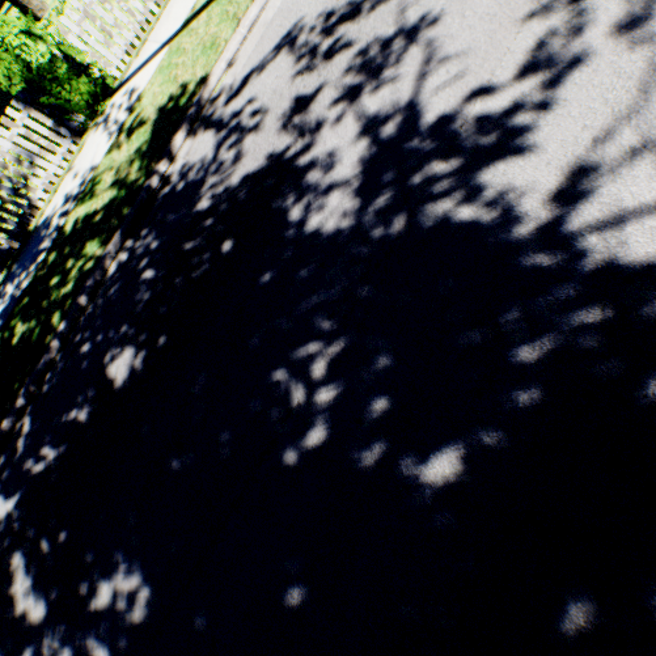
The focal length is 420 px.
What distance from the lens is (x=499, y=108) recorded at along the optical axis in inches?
137

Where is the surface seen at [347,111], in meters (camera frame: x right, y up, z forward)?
(0.22, 2.43, 4.52)

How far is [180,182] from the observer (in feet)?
20.0

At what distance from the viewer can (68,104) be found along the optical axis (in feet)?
25.7

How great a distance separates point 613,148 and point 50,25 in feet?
55.8

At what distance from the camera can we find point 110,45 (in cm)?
799

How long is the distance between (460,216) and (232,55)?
16.3 ft

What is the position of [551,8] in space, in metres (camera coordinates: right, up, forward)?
(1.98, 2.82, 3.43)

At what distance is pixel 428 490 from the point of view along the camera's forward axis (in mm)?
3076

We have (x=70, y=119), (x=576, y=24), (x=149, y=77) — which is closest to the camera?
(x=576, y=24)

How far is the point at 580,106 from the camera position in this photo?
310cm

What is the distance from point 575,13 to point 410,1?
1.91 metres

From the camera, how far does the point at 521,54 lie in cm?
349

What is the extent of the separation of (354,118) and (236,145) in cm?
190

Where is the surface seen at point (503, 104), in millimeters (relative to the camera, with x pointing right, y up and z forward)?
(1535, 1958, 3470)

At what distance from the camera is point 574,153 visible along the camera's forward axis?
3043mm

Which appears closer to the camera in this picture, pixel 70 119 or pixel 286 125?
pixel 286 125

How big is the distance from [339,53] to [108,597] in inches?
259

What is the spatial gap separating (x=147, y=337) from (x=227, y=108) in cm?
347

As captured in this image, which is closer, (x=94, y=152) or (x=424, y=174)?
(x=424, y=174)

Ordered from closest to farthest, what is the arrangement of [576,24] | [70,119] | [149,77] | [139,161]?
[576,24] < [139,161] < [149,77] < [70,119]

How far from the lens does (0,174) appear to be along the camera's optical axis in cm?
794
